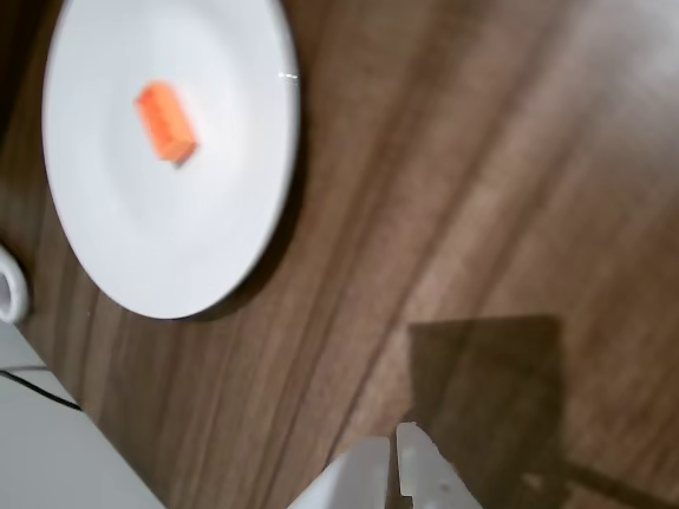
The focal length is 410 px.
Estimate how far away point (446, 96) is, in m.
0.143
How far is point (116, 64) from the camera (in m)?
0.223
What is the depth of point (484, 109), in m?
0.136
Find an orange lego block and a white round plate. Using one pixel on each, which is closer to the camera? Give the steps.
Orange lego block: pixel (167, 125), depth ≈ 19.7 cm
White round plate: pixel (167, 235), depth ≈ 22.3 cm
Comparison: 19.7 < 22.3
Closer: orange lego block
